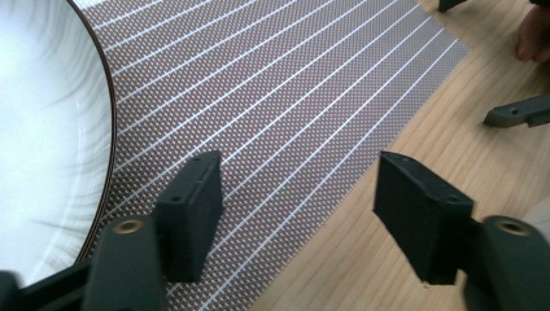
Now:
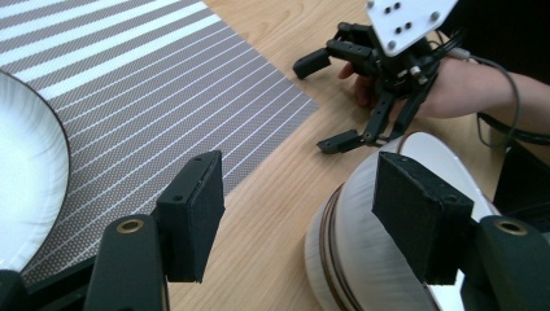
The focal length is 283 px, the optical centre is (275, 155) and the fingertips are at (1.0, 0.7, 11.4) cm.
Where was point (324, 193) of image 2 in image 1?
[491, 186]
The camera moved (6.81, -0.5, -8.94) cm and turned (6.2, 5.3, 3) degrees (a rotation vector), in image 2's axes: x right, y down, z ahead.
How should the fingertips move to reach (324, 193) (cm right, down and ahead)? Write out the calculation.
Same point in image 1: (491, 186)
Lens distortion: small
Corrected for the turn = (491, 186) rotated by (-6.2, -5.3, -3) degrees = (457, 204)
Disparity in x = 457 - 324 = 133 px
Pixels from centre = 457 - 275 = 182 px
Depth = (focal length · move right - pixels from centre · move ahead) / disparity = (283 · 6.81 - 182 · (-8.94)) / 133 = (1927.23 - (-1627.08)) / 133 = 3554.31 / 133 = 26.7 cm
Right of the camera = (x - centre x) · depth / focal length = (324 - 275) · 26.7 / 283 = 4.6 cm
Down from the camera = (y - centre y) · depth / focal length = (193 - 155) · 26.7 / 283 = 3.6 cm
From the fingertips = (right, down, depth) - fingertips = (4.6, 3.6, 26.7) - (1.0, 0.7, 11.4) = (3.6, 2.9, 15.3) cm
Would closing now pinch that exact spot? no
